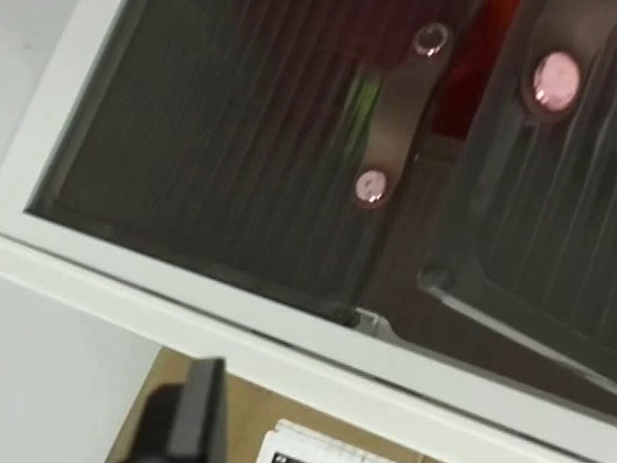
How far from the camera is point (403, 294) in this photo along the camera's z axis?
352 millimetres

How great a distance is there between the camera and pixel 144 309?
0.382 metres

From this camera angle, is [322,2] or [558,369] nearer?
[558,369]

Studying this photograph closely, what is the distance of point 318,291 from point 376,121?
0.273 feet

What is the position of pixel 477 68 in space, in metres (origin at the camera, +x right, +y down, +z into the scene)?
(0.079, -0.076, 0.390)

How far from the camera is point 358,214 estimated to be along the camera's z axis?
370mm

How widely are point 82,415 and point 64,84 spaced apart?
347 millimetres

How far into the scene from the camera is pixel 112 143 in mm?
429

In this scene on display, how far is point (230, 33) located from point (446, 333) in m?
0.198

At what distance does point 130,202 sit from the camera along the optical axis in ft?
1.351

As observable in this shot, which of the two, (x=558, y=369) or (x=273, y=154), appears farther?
(x=273, y=154)

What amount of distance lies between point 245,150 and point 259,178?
0.059ft

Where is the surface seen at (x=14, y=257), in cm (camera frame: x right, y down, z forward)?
(-15.3, 1.4, 41.8)

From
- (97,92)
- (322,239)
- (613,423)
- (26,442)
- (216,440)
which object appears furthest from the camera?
(26,442)

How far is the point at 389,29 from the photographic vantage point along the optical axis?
1.314ft

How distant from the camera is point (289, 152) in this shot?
1.293ft

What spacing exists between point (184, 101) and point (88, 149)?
0.190ft

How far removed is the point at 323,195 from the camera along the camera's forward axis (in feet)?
1.245

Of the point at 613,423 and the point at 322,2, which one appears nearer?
the point at 613,423

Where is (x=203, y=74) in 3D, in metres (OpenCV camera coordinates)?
(-0.055, -0.081, 0.427)

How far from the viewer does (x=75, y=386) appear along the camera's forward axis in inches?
27.68

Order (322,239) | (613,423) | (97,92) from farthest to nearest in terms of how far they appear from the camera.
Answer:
(97,92) > (322,239) > (613,423)

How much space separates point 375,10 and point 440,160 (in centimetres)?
8.8
